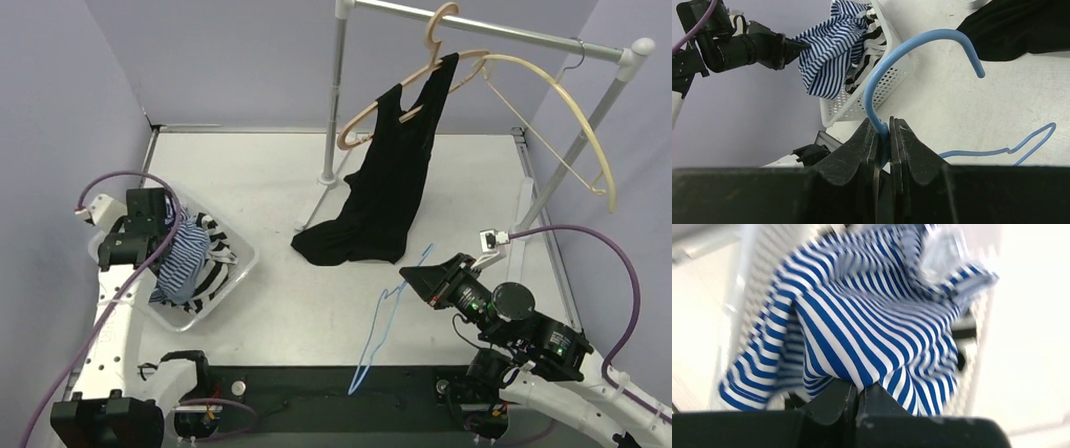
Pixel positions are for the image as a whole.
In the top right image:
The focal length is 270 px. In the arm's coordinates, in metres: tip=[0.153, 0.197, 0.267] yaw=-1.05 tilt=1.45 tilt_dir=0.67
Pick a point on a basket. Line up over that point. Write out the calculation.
Basket: pixel (848, 108)
Spot straight below the gripper: (1068, 176)
Error right in the picture ≈ -0.337 m
Error up in the picture ≈ 0.177 m
Picture right, in the arm's axes = (cos(yaw), sin(yaw)) = (cos(-1.05), sin(-1.05)) = (0.498, -0.867)
Picture up, in the arm's axes = (-sin(yaw), cos(yaw)) = (0.867, 0.498)
Move = error right * picture right + error up * picture up = -0.337 * (0.498, -0.867) + 0.177 * (0.867, 0.498) = (-0.014, 0.380) m
New position = tip + move = (0.153, 0.197) + (-0.014, 0.380) = (0.139, 0.577) m
Length of the move = sqrt((-0.014)^2 + 0.380^2) = 0.380 m
Lined up before moving (within 0.02 m)? 0.380 >= 0.02, so no
